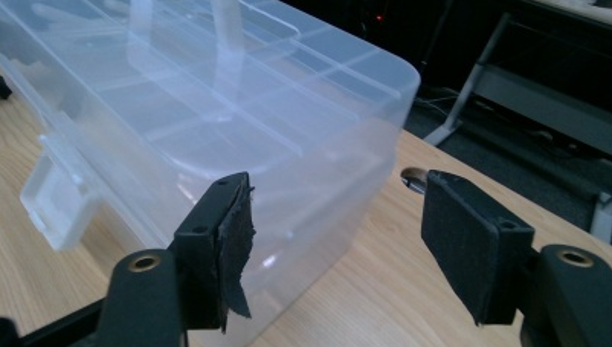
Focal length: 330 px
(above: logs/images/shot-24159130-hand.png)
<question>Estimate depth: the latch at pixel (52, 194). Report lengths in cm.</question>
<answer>24.1 cm</answer>
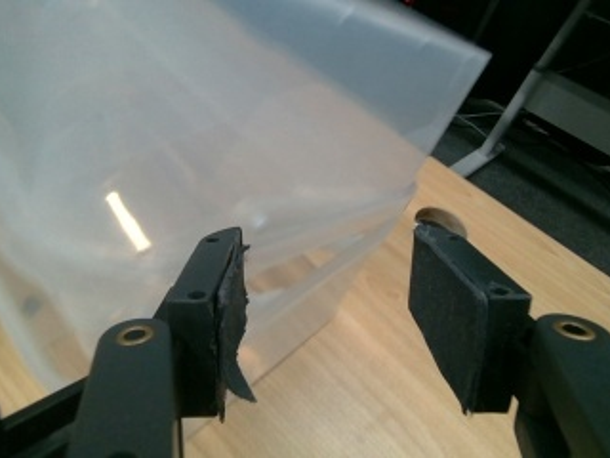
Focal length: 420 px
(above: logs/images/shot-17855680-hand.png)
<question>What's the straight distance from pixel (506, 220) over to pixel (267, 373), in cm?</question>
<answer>27.7 cm</answer>
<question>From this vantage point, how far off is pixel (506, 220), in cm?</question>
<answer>39.9 cm</answer>
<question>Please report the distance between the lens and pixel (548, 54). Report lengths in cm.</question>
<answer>132.0 cm</answer>
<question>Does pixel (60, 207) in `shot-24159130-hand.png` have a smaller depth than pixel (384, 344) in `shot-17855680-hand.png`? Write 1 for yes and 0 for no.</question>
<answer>1</answer>
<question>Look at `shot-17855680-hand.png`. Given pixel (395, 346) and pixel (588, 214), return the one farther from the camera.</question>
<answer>pixel (588, 214)</answer>
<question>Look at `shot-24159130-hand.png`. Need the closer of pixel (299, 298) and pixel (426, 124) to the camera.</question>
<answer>pixel (299, 298)</answer>
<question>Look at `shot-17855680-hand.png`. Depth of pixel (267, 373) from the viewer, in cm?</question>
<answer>25.1 cm</answer>
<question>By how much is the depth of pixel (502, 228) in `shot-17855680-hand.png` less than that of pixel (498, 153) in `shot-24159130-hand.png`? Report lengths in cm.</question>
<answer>123.4 cm</answer>
